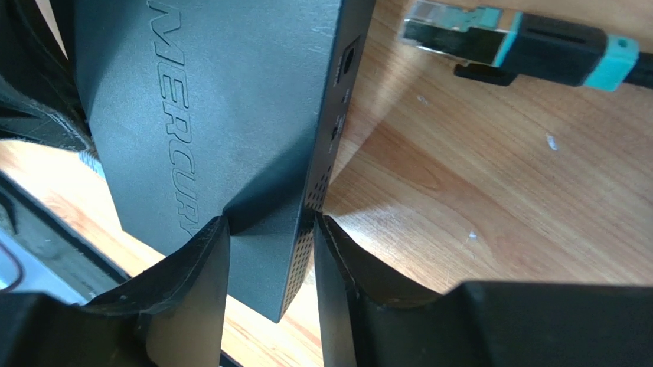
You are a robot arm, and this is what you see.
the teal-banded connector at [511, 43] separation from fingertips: 98 millimetres
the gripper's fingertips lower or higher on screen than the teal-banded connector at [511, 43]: lower
